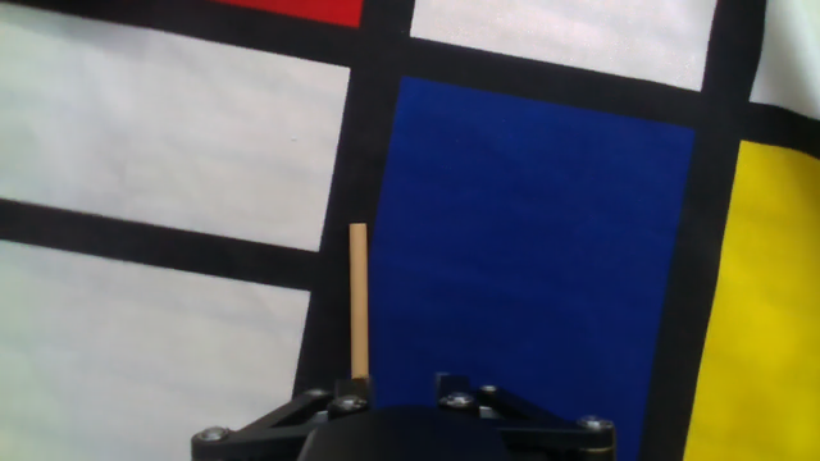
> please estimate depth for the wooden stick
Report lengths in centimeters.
About 29.8 centimetres.
